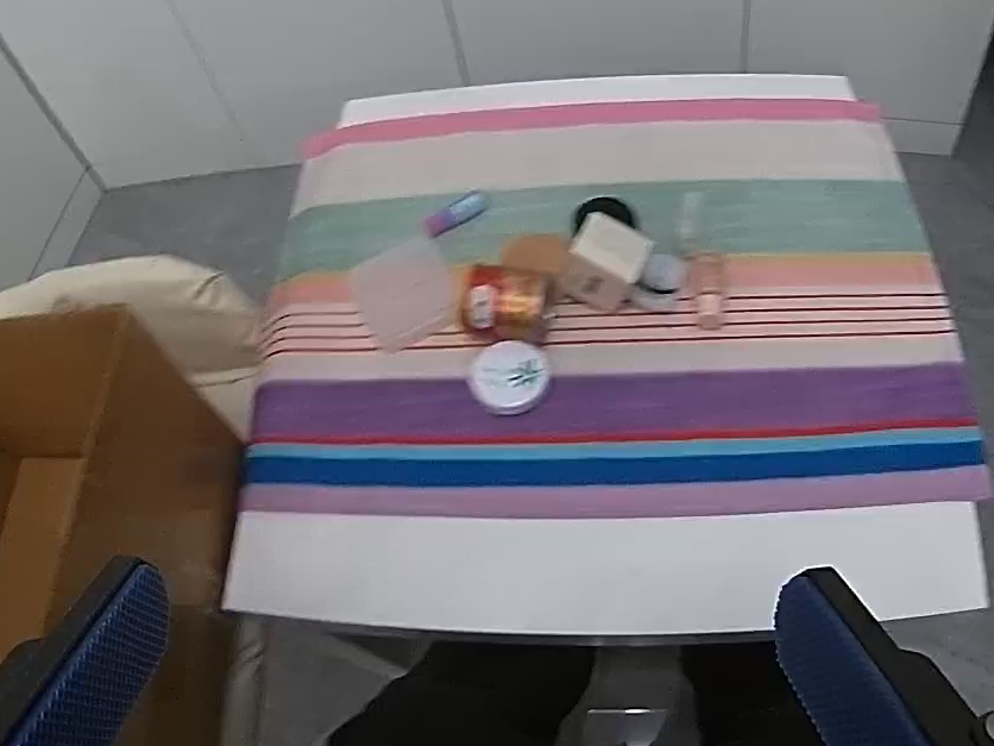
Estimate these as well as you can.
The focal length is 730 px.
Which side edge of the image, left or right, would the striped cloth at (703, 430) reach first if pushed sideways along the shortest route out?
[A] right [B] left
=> [A] right
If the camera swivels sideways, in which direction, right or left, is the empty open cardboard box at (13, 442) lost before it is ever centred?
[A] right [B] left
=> [A] right
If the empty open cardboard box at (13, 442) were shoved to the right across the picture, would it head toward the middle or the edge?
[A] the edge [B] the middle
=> [B] the middle
